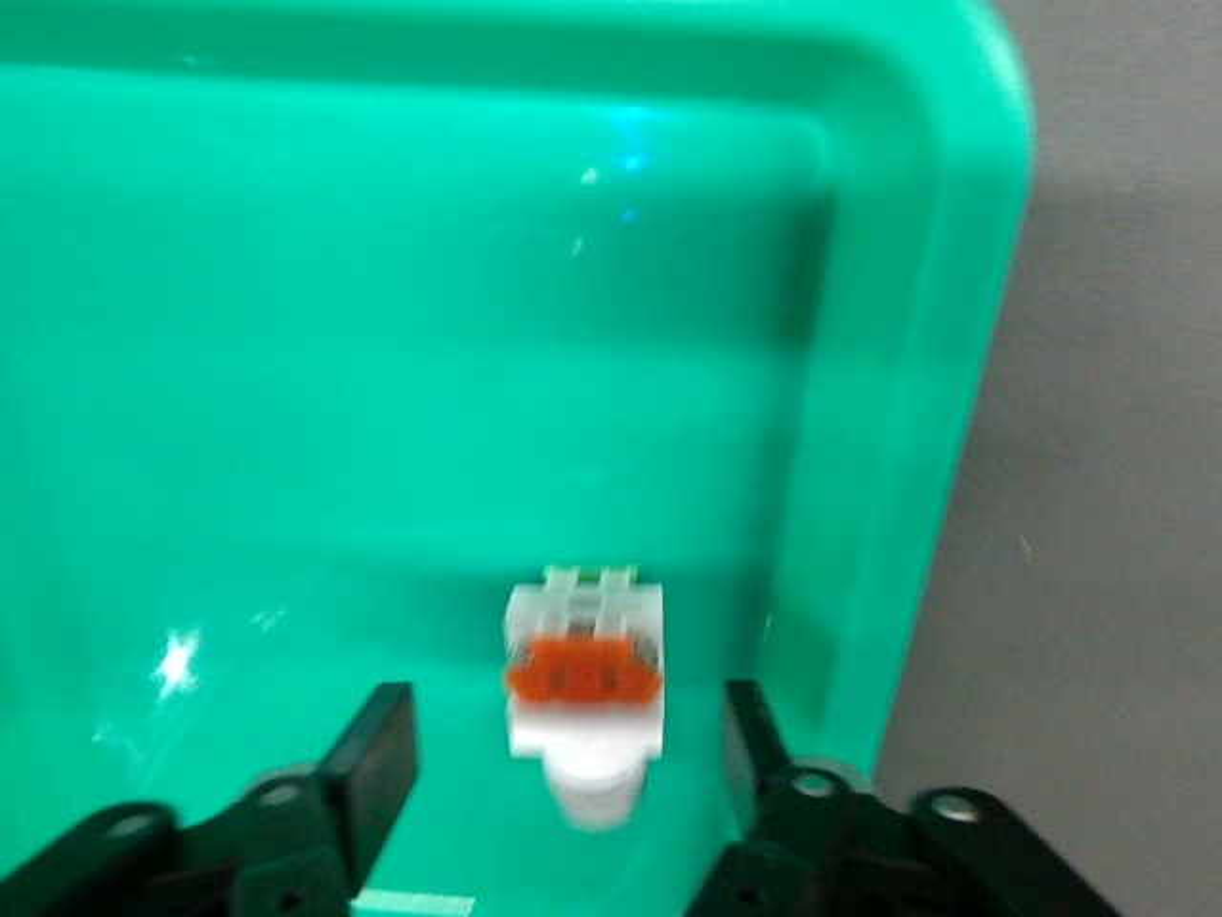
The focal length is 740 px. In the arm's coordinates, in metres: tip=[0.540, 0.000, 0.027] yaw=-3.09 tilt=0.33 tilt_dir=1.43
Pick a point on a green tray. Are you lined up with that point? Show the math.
Green tray: at (405, 306)
Going straight down, the gripper lands at: (574, 718)
Offset right in the image: about -0.036 m
Offset up in the image: about 0.091 m
Image right, in the arm's axes = (cos(yaw), sin(yaw)) = (cos(-3.09), sin(-3.09)) = (-0.999, -0.052)
Image up, in the arm's axes = (-sin(yaw), cos(yaw)) = (0.052, -0.999)
Move = offset right * image right + offset up * image up = -0.036 * (-0.999, -0.052) + 0.091 * (0.052, -0.999) = (0.041, -0.089) m
Goal = tip + move = (0.540, 0.000) + (0.041, -0.089) = (0.581, -0.089) m
Length of the move = sqrt(0.041^2 + (-0.089)^2) = 0.098 m
Lined up (within 0.02 m)? 0.098 >= 0.02, so no
